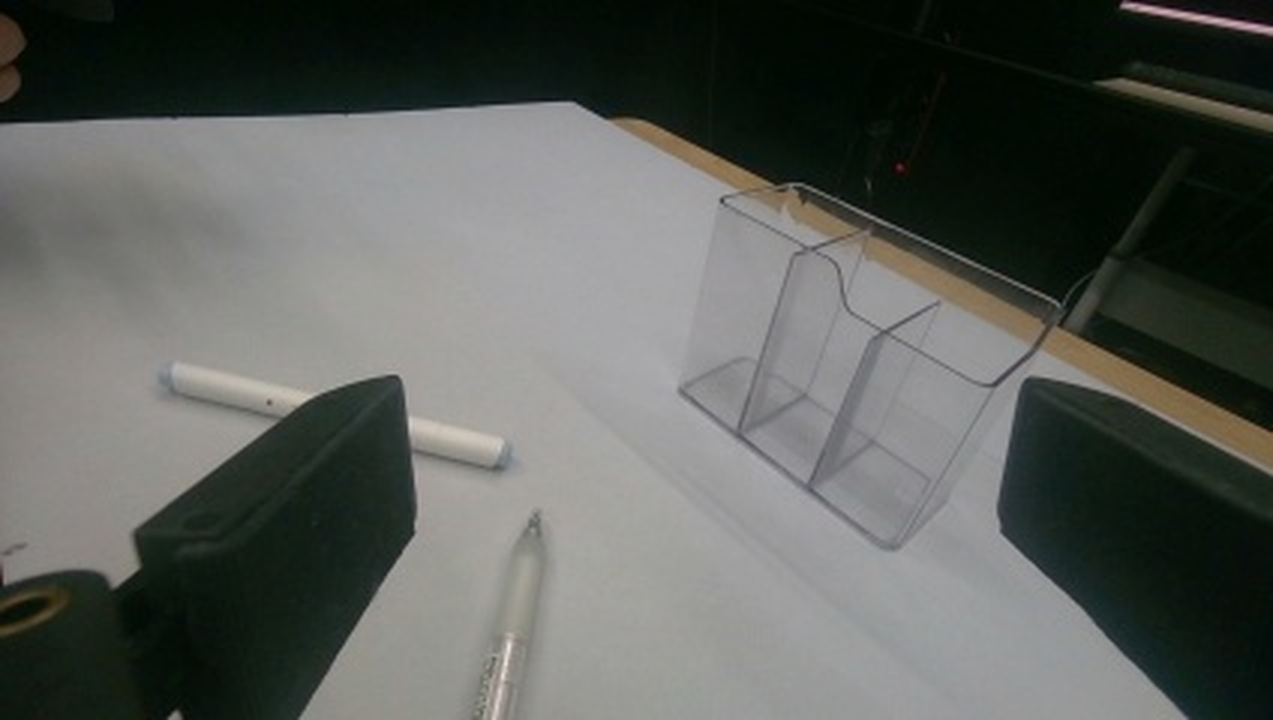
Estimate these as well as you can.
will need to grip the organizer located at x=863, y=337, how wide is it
123mm
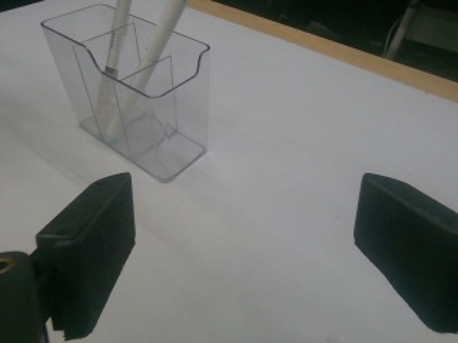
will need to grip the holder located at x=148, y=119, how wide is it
135mm
